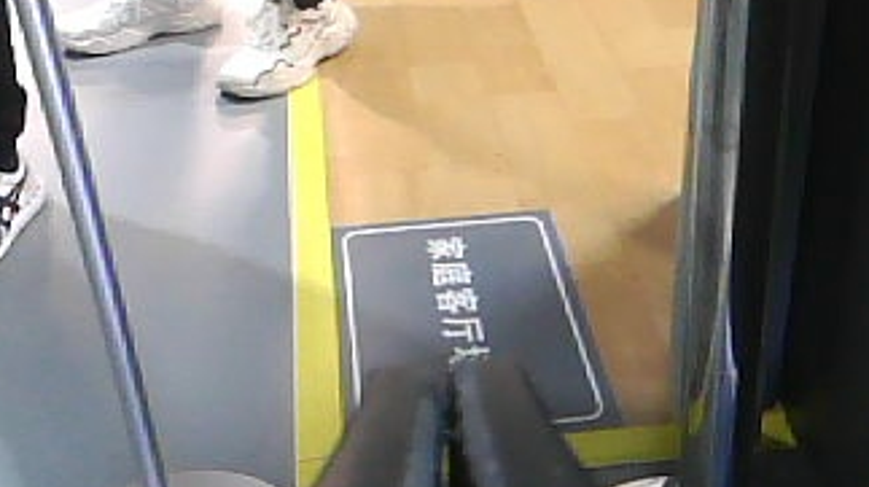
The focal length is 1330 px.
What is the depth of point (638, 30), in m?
2.41
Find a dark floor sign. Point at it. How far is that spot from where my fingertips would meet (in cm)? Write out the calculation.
Where the fingertips would meet: at (443, 450), depth ≈ 12.0 cm
Dark floor sign: at (437, 289), depth ≈ 173.6 cm
Forward = object depth - fingertip depth = 173.6 - 12.0 = 161.6 cm
Right of the fingertips ≈ -0.5 cm
Down from the fingertips ≈ 19.4 cm
Distance = √(forward² + right² + down²) = √(161.6² + (-0.5)² + 19.4²) = 162.8 cm
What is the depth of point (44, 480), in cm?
145.6
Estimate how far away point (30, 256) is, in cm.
183.7
